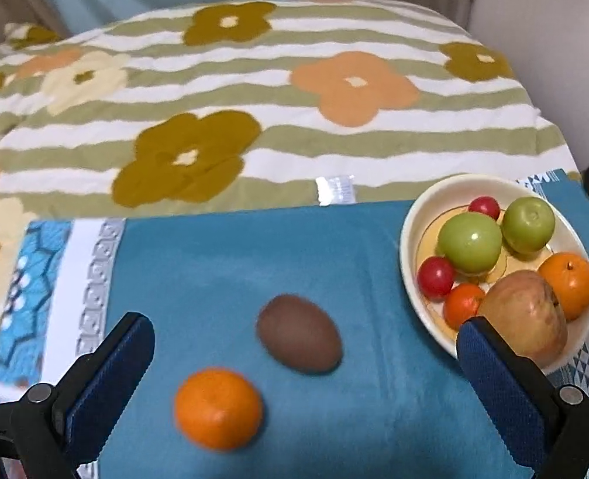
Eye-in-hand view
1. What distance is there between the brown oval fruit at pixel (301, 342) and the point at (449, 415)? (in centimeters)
13.0 cm
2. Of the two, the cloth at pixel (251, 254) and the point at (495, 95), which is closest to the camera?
the cloth at pixel (251, 254)
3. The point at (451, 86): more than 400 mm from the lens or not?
yes
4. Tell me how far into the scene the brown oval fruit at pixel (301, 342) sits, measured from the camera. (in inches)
9.4 in
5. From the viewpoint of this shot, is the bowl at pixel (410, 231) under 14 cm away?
no
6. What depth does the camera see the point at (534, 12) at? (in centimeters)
76.7 cm
